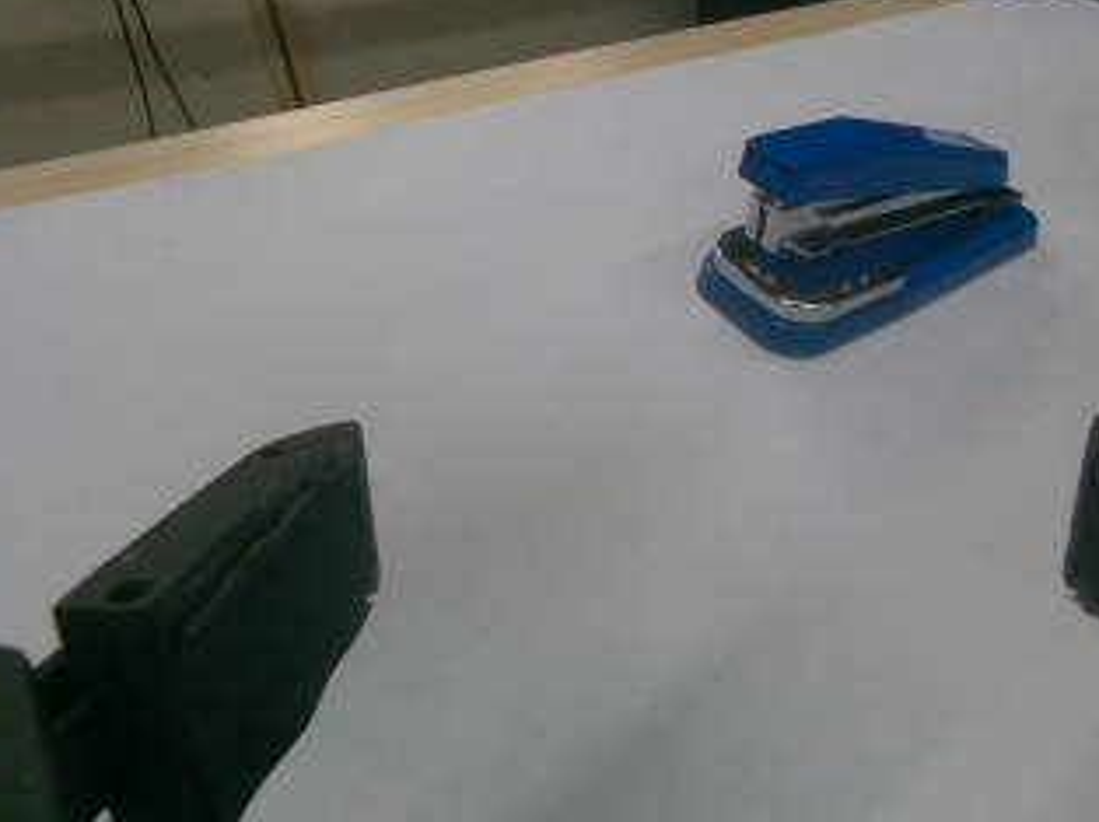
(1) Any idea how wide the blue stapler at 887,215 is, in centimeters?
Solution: 6.9 centimeters
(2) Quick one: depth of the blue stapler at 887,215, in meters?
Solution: 0.257 meters
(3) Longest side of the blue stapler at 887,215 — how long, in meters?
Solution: 0.117 meters
